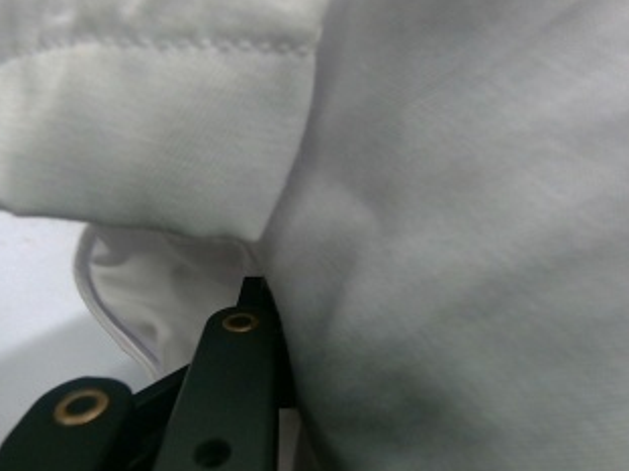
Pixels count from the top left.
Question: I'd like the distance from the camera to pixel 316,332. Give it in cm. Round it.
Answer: Pixel 316,332 sits about 8 centimetres away.

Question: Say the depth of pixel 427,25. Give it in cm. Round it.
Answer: Roughly 6 centimetres.

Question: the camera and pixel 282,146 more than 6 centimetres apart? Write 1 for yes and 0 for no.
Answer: 1

